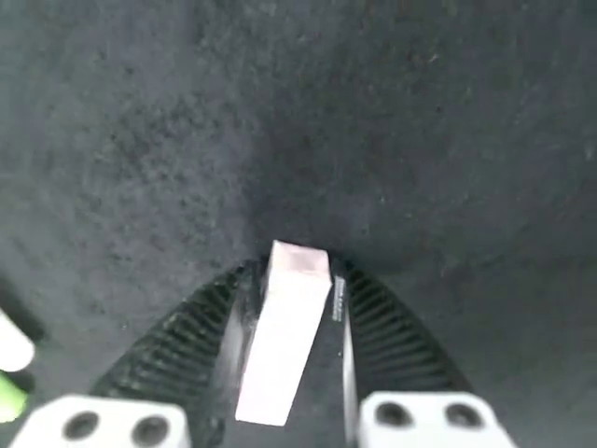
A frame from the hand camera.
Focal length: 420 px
(1) How wide is the pale eraser-like block, so I know how far to open the claw (centimetres)?
Solution: Just about 1.7 centimeters.
(2) what is distance of the pale eraser-like block to the camera
Report lengths in centimetres.
Solution: It's about 12.3 centimeters away.
